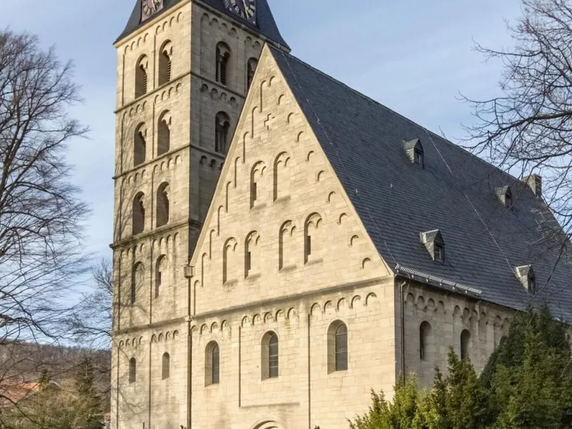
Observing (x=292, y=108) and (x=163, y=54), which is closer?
(x=292, y=108)

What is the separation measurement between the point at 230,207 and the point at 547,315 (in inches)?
559

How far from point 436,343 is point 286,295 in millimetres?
5012

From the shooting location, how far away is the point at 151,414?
3267 cm

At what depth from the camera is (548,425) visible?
1455 cm

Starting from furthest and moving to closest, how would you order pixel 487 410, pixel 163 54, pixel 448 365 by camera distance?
1. pixel 163 54
2. pixel 448 365
3. pixel 487 410

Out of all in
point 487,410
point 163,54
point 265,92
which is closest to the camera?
point 487,410

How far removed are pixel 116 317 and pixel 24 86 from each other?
32.8 ft

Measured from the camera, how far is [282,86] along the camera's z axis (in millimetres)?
29982

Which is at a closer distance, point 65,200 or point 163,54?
point 65,200

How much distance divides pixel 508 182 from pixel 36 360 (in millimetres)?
21965

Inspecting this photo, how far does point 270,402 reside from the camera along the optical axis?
1100 inches

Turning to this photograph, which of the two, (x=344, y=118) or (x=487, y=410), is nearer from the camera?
(x=487, y=410)

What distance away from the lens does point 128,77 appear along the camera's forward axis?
38746 mm

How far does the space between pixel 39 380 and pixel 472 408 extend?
25.6 metres

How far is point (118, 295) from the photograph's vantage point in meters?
35.6

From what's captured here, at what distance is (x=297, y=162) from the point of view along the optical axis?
28.8 m

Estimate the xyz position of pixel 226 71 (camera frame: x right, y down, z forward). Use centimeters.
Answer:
(-246, -599, 3721)

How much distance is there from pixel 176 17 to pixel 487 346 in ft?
60.2

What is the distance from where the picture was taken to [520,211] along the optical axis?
3894 cm

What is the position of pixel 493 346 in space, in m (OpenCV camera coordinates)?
(6.75, 4.28, 28.43)

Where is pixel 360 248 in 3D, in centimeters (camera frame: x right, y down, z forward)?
(224, 100, 2628)

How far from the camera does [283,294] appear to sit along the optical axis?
2829cm
